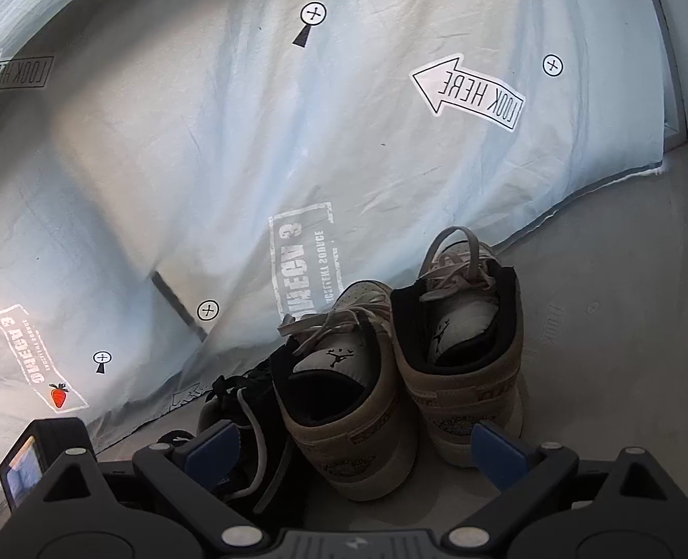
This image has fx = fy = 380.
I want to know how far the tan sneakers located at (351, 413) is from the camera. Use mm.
It's 229 millimeters away.
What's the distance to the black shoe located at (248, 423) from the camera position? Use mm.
Somewhere near 257 millimeters.
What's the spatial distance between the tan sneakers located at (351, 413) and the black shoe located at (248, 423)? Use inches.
3.2 inches or so.
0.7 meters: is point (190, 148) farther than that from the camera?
No
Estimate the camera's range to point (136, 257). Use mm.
Around 414 millimeters.
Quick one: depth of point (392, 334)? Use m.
Approximately 0.266 meters.
